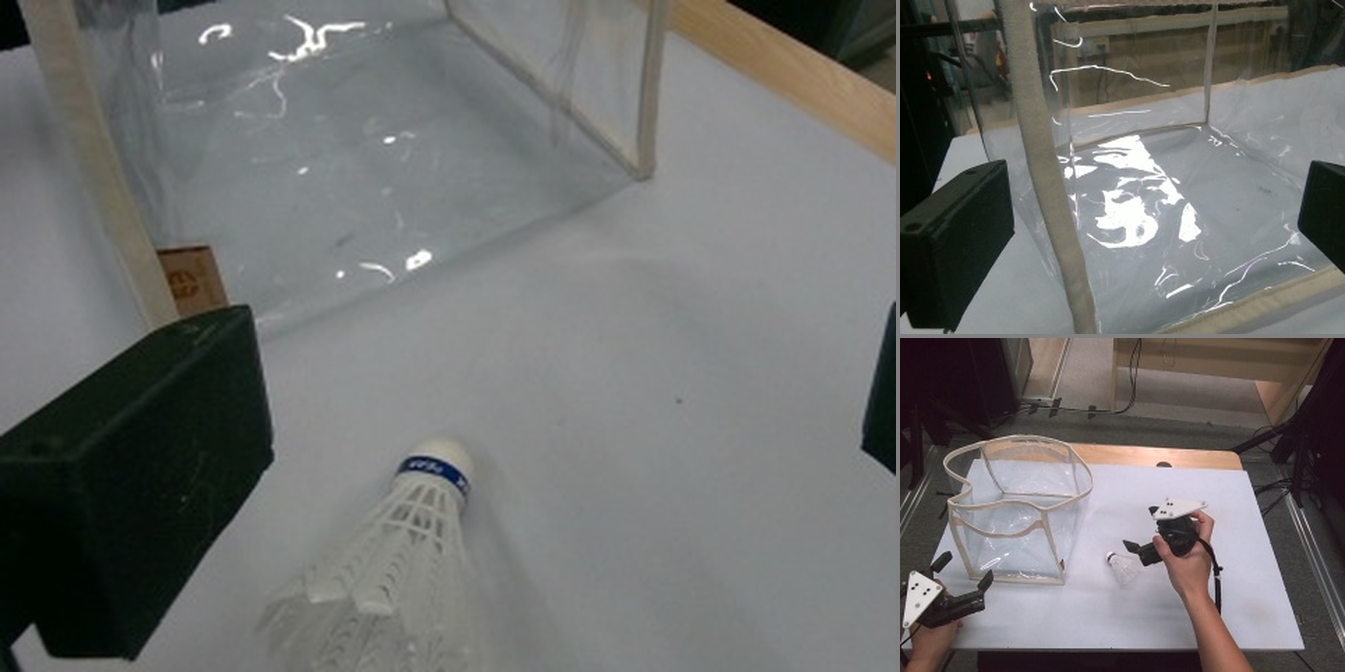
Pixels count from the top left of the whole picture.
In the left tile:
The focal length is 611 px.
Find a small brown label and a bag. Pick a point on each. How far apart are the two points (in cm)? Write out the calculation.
Small brown label: at (192, 281), depth ≈ 22.2 cm
Bag: at (354, 155), depth ≈ 32.9 cm
Difference across the image ≈ 8.3 cm
Depth difference = 32.9 - 22.2 = 10.7 cm
Straight-line distance = √(difference across the image² + depth difference²) = √(8.3² + 10.7²) = 13.5 cm
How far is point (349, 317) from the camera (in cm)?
26.7
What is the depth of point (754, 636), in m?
0.195
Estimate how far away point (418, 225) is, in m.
0.299
